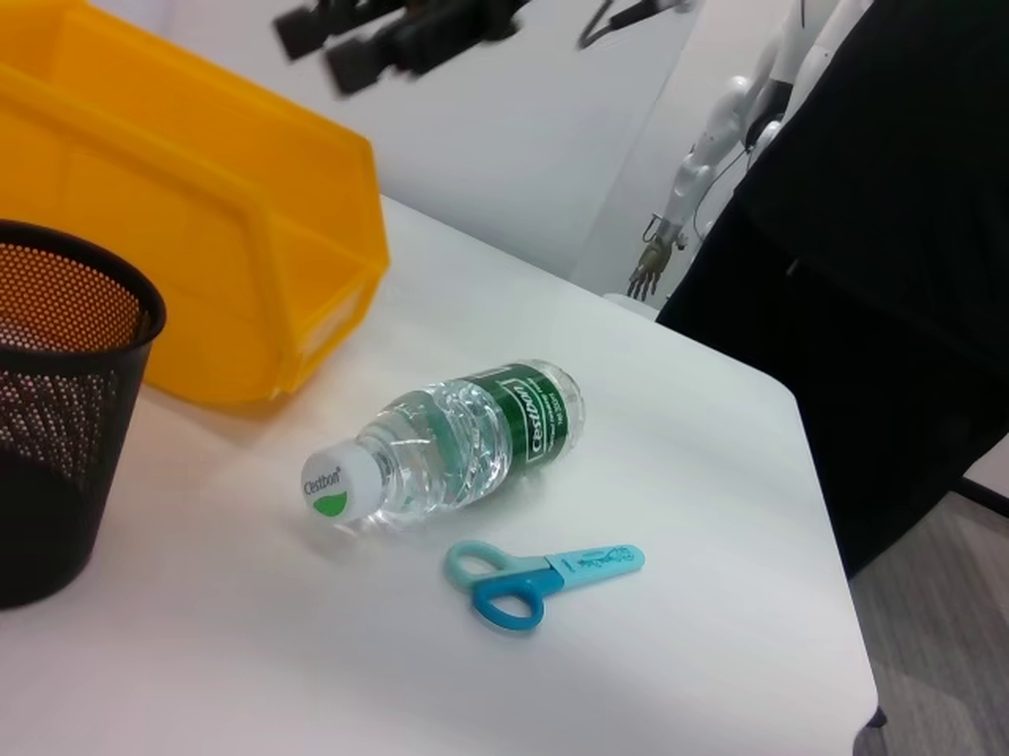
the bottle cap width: 0.03 m
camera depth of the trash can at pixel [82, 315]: 0.34 m
